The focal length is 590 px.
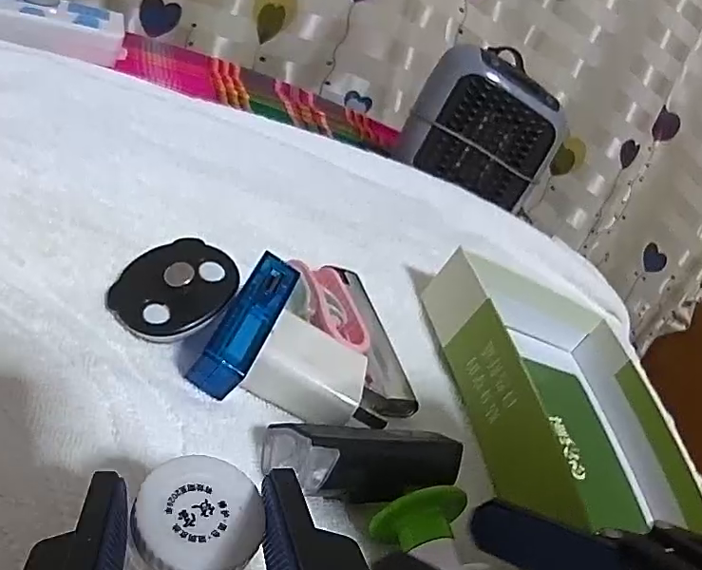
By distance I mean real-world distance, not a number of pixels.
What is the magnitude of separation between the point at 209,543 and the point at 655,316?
1073 mm

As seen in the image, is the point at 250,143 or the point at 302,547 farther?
the point at 250,143

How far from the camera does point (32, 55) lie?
29.5cm

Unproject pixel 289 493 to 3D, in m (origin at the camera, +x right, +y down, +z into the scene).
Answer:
(-0.010, 0.038, 0.103)

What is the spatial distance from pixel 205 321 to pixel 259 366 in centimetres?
2.4

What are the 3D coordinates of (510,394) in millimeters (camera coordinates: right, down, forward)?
(69, 44, 237)

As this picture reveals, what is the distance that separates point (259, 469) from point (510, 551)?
0.286ft

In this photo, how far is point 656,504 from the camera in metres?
0.291

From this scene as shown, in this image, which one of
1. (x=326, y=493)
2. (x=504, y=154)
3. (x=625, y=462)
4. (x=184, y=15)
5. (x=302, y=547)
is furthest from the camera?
(x=184, y=15)

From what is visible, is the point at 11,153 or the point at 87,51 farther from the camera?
the point at 87,51

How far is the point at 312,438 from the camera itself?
0.161 metres

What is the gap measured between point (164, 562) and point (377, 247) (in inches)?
9.78

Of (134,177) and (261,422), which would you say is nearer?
(261,422)

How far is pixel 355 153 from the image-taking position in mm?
414

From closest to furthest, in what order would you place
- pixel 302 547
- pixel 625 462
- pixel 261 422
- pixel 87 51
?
pixel 302 547 < pixel 261 422 < pixel 625 462 < pixel 87 51

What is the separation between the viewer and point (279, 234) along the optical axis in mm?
281

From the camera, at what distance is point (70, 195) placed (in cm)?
21.9

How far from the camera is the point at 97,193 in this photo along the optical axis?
0.229 m

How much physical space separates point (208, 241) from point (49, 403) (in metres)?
0.115

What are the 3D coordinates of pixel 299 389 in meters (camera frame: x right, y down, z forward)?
(-0.017, 0.035, 0.192)

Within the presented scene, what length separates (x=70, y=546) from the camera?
0.260 ft

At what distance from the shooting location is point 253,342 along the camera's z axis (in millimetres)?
187
